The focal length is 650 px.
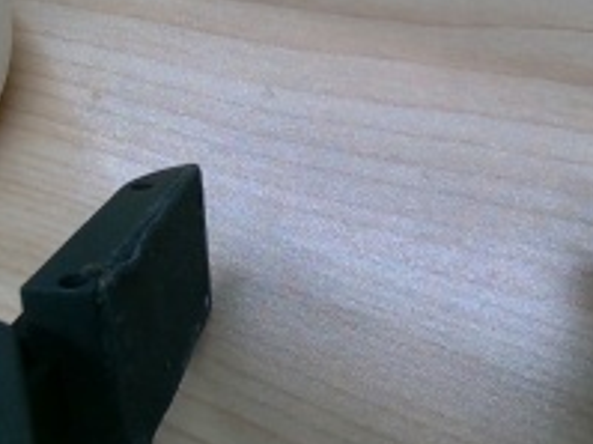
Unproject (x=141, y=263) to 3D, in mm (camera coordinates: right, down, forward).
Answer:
(-16, 4, 72)

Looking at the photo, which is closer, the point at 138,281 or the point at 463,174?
the point at 138,281

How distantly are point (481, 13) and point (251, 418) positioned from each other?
0.090 metres

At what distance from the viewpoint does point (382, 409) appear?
0.098m

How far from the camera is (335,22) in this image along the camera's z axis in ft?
0.430

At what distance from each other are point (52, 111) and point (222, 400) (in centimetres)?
6.5

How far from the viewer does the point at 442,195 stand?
11.2 centimetres

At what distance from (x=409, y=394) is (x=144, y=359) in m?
0.044

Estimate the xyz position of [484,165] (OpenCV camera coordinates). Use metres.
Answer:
(0.034, -0.010, 0.114)

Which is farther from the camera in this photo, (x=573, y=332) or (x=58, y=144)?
(x=58, y=144)

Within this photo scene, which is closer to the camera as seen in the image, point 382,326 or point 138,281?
point 138,281

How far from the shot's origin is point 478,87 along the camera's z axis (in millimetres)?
121

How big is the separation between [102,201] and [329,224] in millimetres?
40

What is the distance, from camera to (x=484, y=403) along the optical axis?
0.097 m

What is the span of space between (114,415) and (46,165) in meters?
0.068

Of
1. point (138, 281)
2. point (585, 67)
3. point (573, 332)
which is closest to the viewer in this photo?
point (138, 281)

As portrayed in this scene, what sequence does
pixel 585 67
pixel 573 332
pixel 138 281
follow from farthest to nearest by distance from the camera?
pixel 585 67 → pixel 573 332 → pixel 138 281

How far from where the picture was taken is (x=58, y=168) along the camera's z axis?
12.2cm

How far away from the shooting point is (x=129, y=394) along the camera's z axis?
69 millimetres

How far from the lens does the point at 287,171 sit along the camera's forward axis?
117mm

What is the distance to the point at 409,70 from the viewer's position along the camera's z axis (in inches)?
4.90

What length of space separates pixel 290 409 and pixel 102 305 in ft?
0.146

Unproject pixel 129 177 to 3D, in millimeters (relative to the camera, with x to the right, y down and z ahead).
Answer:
(-29, -8, 120)
